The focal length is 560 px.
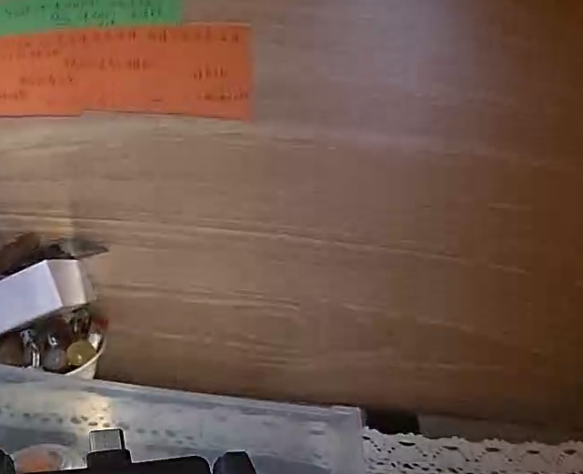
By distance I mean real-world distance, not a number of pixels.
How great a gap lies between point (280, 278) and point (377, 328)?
82mm

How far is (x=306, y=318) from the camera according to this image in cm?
41.2

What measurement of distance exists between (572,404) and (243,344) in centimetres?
28.8

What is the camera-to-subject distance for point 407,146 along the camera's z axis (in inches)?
14.68

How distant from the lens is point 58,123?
37.1cm

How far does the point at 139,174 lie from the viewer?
383 millimetres

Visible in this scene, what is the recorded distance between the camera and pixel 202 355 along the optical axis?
0.42 meters

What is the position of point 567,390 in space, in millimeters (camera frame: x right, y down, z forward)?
(239, 111, 419)

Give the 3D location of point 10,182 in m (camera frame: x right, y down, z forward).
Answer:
(-0.207, -0.046, 0.384)

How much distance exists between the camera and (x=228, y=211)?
0.39 metres

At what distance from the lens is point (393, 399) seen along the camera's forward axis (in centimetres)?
42.8

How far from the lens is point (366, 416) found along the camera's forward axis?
400 mm

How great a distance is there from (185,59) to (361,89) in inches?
4.57

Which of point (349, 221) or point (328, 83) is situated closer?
point (328, 83)

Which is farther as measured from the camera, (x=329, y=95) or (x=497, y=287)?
(x=497, y=287)

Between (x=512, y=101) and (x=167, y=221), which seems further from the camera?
(x=167, y=221)

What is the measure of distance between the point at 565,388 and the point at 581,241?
0.12 m

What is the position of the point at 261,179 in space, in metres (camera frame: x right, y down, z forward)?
(-0.020, -0.039, 0.383)

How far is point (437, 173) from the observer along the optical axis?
37.7cm

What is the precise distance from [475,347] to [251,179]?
8.22 inches

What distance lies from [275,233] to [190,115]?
0.10 metres
